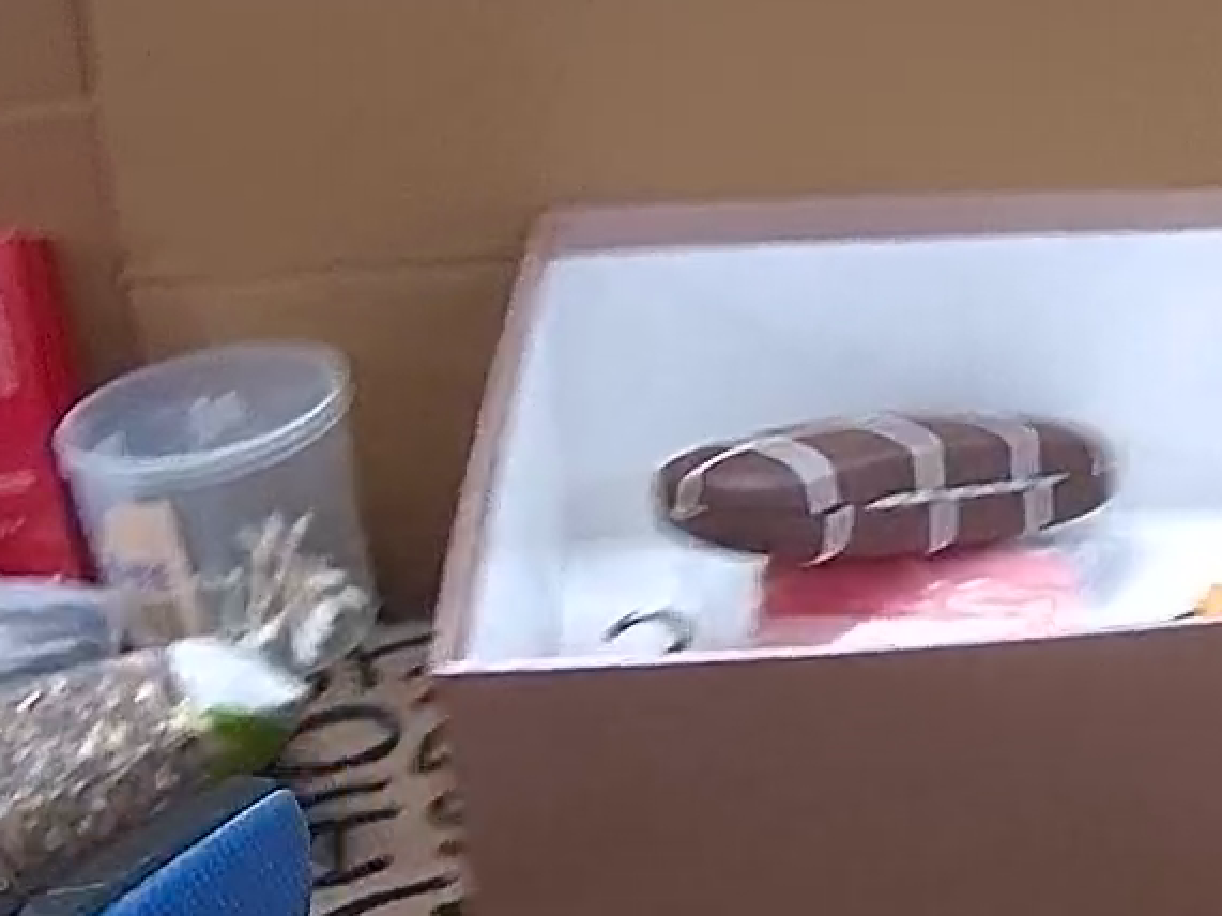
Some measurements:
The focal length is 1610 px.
How much is the width of the brown striped pouch at (891, 478), in millimeters? Format: JSON Answer: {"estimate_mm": 42}
Can you tell me which is farther away, the open brown box at (1137, 842) or the brown striped pouch at (891, 478)? Format: JSON Answer: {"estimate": "brown striped pouch"}
